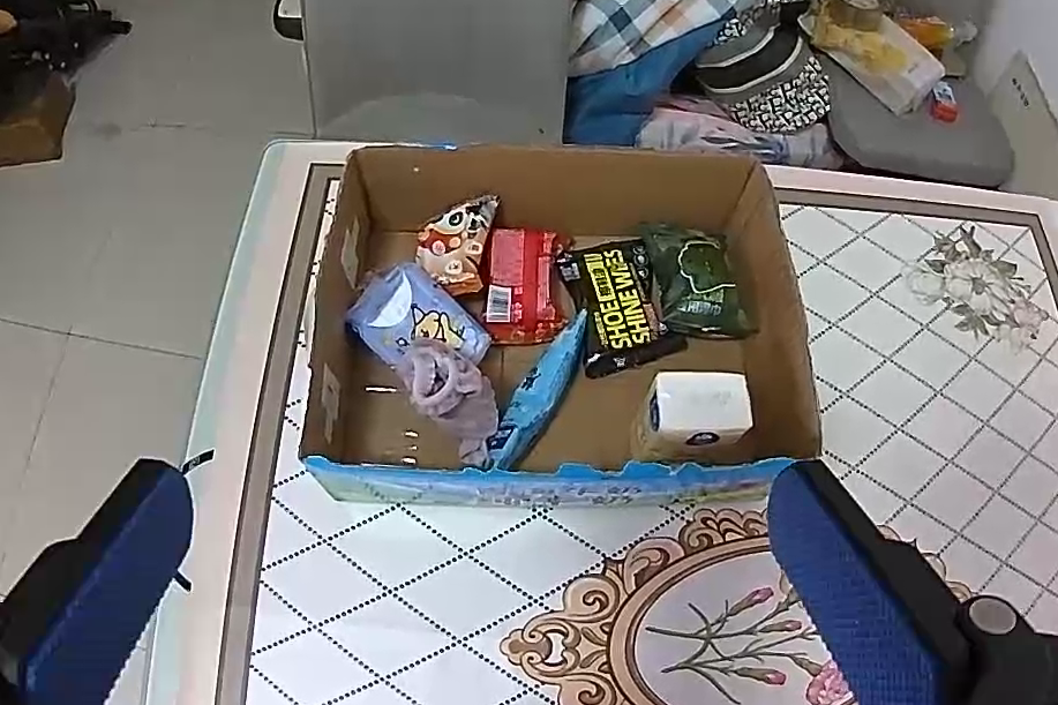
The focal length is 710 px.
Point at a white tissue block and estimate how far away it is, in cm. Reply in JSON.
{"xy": [696, 407], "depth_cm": 44.0}
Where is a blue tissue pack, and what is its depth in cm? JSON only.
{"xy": [415, 321], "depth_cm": 54.2}
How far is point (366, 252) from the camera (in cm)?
61.2
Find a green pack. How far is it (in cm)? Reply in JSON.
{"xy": [696, 280], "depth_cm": 54.1}
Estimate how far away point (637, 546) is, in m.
0.49
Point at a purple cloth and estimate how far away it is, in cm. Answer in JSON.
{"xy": [448, 390], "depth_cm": 44.1}
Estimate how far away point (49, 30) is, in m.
1.58
